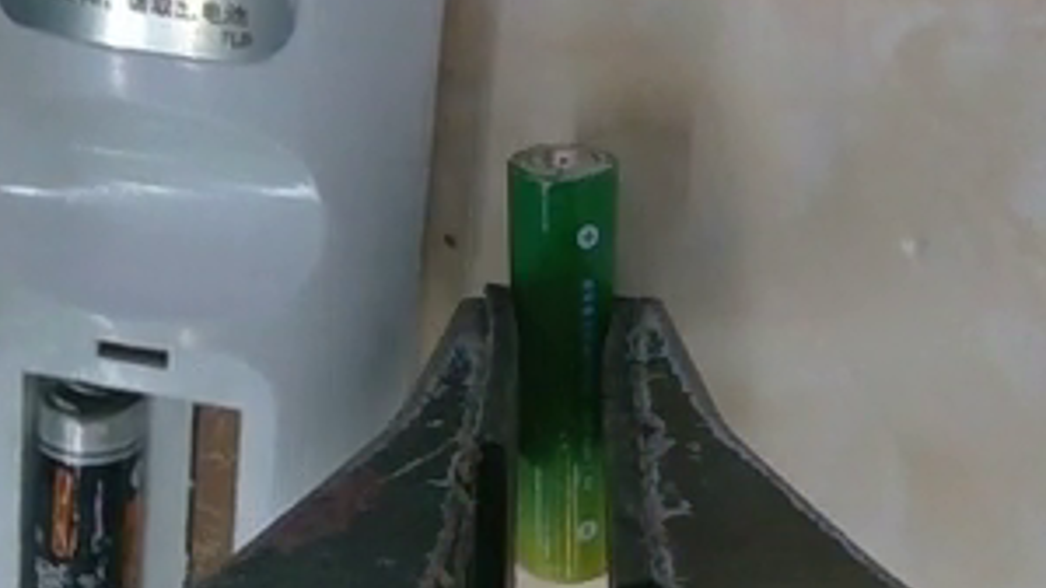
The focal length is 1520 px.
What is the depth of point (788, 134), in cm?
14.7
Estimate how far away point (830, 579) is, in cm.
8.2
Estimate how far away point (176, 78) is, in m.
0.130
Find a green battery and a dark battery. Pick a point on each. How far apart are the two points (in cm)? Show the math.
Green battery: pixel (564, 180), depth ≈ 13.7 cm
Dark battery: pixel (82, 425), depth ≈ 14.2 cm
Offset in the image plane ≈ 5.1 cm
Depth offset = 14.2 − 13.7 = 0.5 cm
Total distance = √(offset in the image plane² + depth offset²) = √(5.1² + 0.5²) = 5.1 cm
